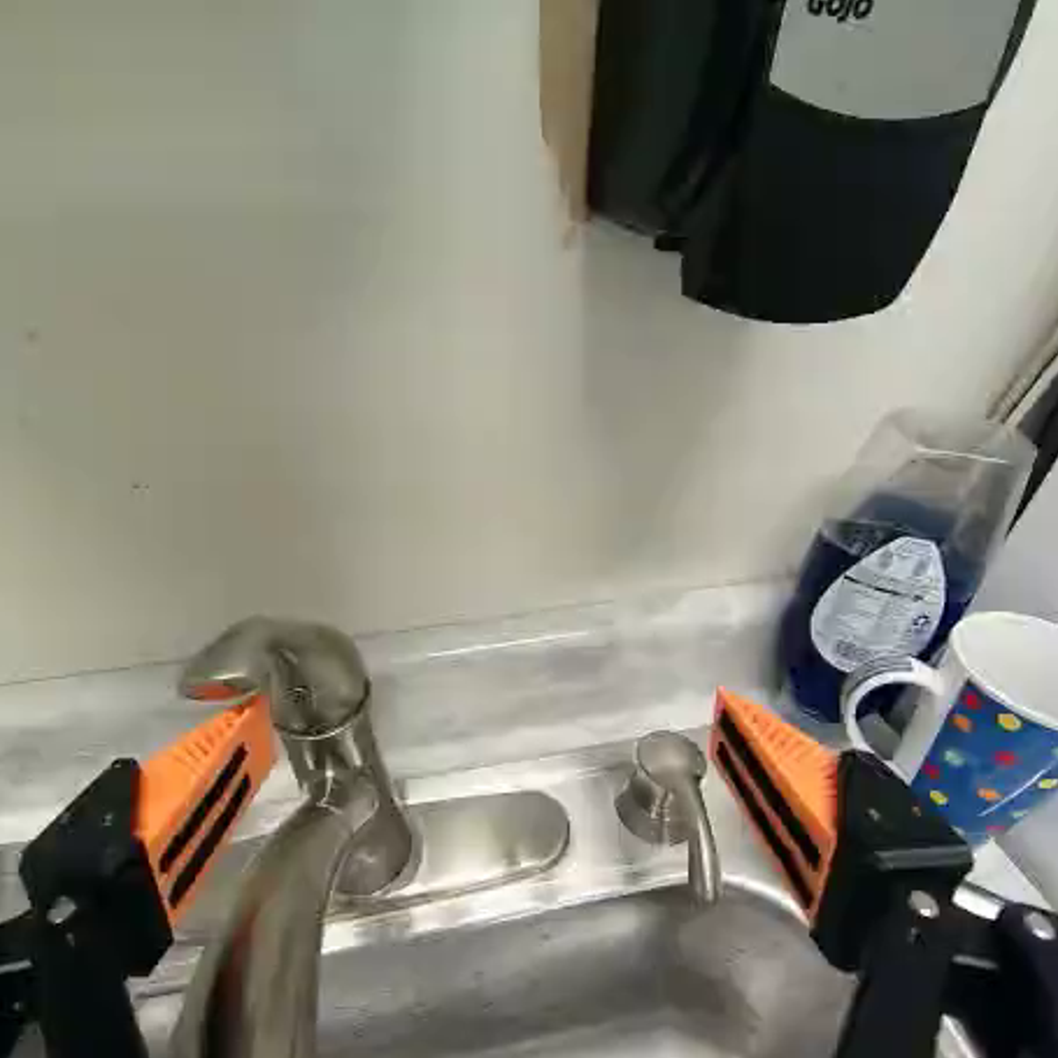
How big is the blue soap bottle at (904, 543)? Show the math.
True size ≈ 21.6 cm
Endpoints: (817, 717), (966, 420)
Size in the image = √((966 - 817)² + (717 - 420)²) = 332 px
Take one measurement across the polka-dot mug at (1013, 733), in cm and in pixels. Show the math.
True size ≈ 9.0 cm
Endpoints: (947, 647), (1056, 788)
Size in the image = √((1056 - 947)² + (788 - 647)²) = 178 px
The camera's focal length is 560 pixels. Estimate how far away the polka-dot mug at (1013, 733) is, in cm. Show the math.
Distance from the camera = focal length · true size / size in the image = 560 · 9.0 / 178 = 28.3 cm
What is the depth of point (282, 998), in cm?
13.7
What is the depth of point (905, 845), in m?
0.108
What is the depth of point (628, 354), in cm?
29.6
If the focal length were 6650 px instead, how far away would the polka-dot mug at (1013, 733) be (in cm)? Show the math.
Distance from the camera = focal length · true size / size in the image = 6650 · 9.0 / 178 = 336.2 cm
